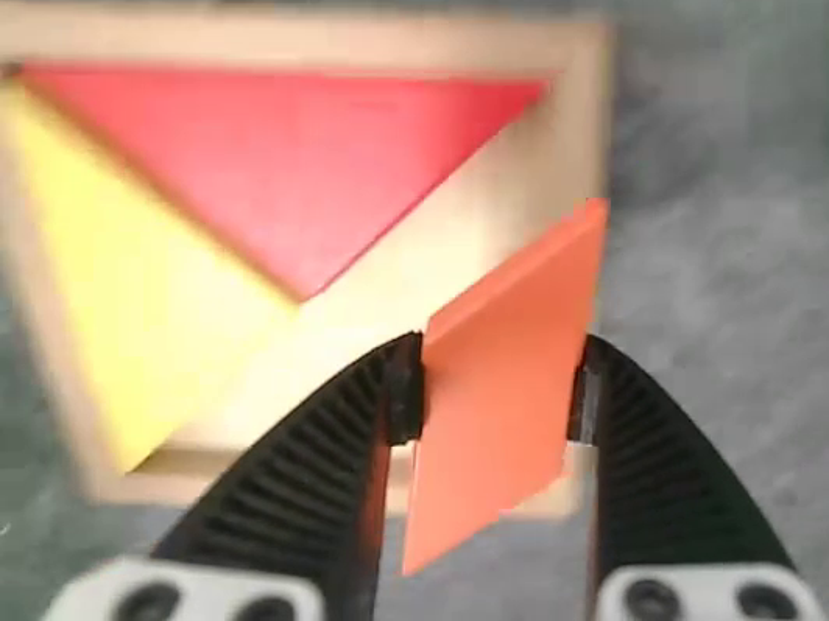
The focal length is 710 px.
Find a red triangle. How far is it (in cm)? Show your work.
Pixel: (282, 154)
Endpoints: (276, 283), (283, 71)
Span in pixels = sqrt((283 - 276)^2 + (283 - 71)^2) = 212 px
True span ≈ 4.4 cm
Depth = focal length * true span / span in pixels = 710 * 4.4 / 212 = 14.7 cm
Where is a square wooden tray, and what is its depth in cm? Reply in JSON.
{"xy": [313, 30], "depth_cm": 12.7}
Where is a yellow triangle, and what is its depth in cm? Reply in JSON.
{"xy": [109, 265], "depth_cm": 14.9}
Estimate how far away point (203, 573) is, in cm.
7.4
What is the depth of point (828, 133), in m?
0.14
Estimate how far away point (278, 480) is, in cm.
9.0
